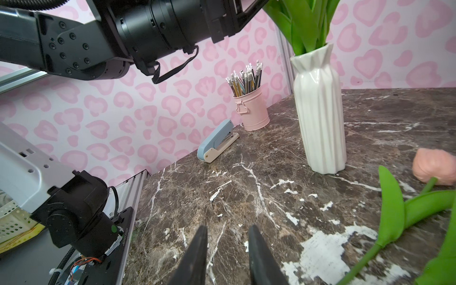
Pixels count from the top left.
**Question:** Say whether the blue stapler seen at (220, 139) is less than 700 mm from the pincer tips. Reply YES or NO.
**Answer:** YES.

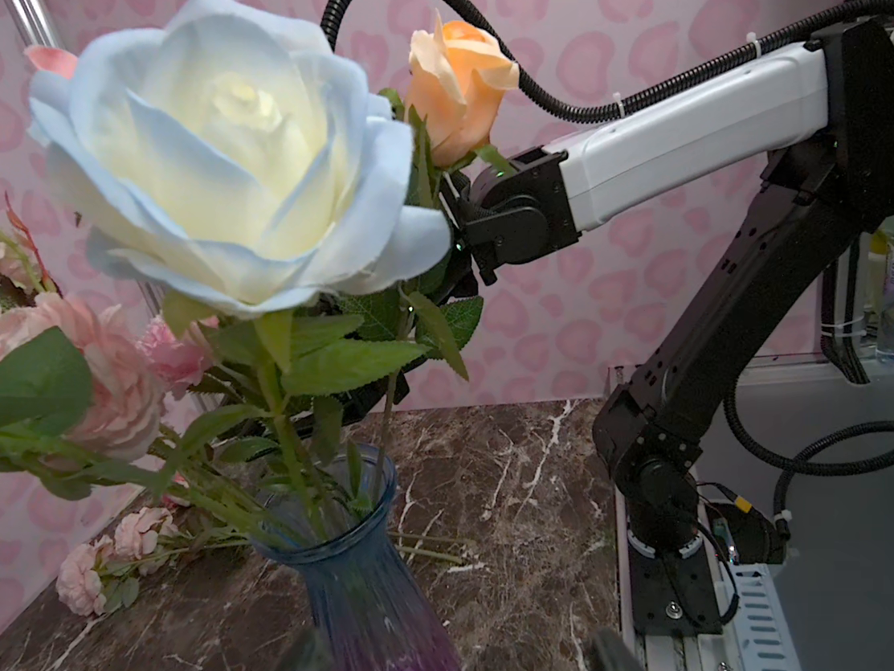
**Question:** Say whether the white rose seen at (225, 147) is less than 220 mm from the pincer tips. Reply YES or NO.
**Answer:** YES.

